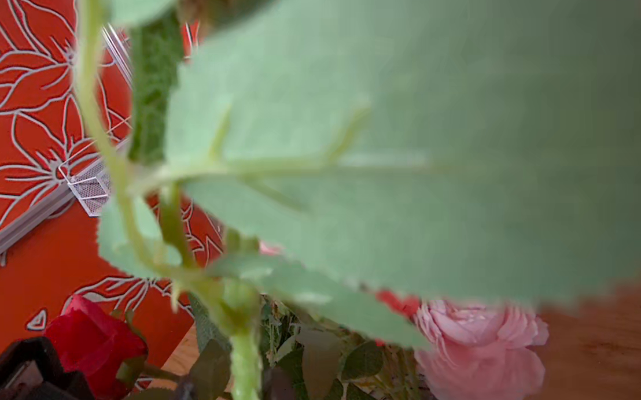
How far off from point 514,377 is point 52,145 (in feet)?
2.764

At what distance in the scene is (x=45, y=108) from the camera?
712 millimetres

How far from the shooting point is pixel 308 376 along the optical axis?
0.802ft

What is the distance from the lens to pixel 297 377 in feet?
0.796

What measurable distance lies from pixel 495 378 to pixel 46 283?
0.793m

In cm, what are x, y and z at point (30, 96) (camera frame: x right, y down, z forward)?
(-60.1, -20.1, 68.8)

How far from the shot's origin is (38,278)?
2.257 ft

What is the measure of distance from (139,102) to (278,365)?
22.3 cm

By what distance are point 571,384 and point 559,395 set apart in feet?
0.067

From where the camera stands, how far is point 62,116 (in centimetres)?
74.1

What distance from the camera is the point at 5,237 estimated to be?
0.626 m

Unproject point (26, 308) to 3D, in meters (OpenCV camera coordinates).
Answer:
(-0.570, 0.203, 0.667)

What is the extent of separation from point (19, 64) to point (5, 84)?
0.052m

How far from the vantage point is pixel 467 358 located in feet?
0.794

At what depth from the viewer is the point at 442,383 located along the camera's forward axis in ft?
0.812

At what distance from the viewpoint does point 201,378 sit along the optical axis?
9.17 inches

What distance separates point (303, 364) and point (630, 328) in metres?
0.511

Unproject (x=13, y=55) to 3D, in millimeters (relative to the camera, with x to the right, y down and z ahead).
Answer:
(-627, -278, 664)
